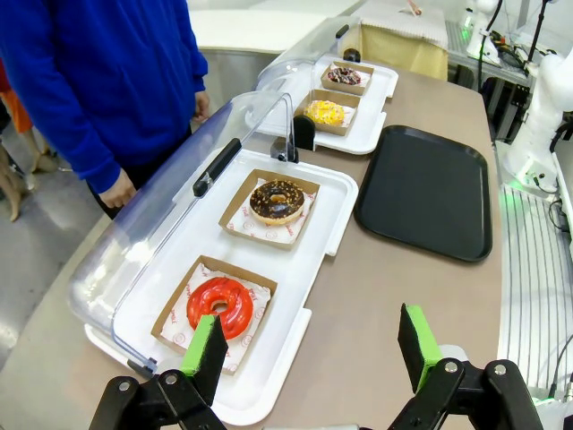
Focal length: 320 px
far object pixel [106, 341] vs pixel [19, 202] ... Pixel [19, 202].
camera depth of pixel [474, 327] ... 16.8 in.
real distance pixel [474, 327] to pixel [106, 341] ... 21.7 in.
